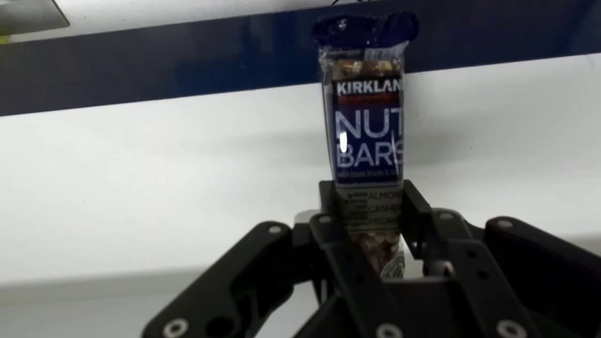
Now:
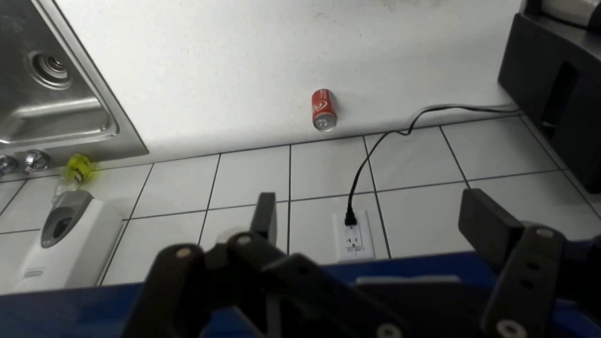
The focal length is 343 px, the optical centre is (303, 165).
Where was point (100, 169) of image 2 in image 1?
[10, 43]
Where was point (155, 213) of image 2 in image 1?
hidden
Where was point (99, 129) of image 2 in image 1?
out of view
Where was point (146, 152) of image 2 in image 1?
[66, 23]
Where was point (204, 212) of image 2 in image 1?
hidden
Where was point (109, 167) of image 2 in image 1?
[20, 40]
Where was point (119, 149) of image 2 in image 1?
[33, 18]
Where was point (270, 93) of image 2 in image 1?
out of view
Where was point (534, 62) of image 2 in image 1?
out of view
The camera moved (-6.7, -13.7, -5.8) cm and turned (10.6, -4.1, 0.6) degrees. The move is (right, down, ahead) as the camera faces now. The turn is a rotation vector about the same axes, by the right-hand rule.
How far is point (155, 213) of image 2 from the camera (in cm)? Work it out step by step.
Same point in image 1: hidden, so can't triangulate
Estimated depth: about 84.8 cm
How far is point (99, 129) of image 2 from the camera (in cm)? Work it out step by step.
Same point in image 1: out of view, so can't triangulate
Estimated depth: about 92.3 cm
